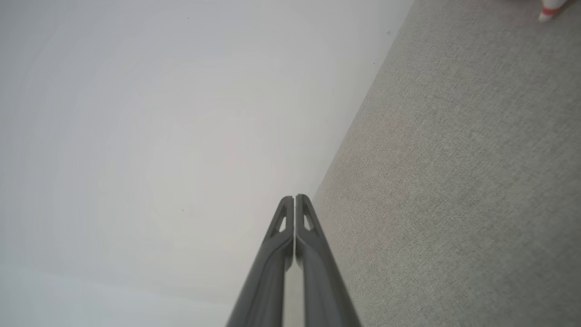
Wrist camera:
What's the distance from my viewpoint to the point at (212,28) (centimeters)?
Depth: 47.3cm.
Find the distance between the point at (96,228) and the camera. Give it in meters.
About 0.670m from the camera.
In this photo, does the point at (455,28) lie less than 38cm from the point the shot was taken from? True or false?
True.
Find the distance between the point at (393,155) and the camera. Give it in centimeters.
I'd estimate 24.7cm.
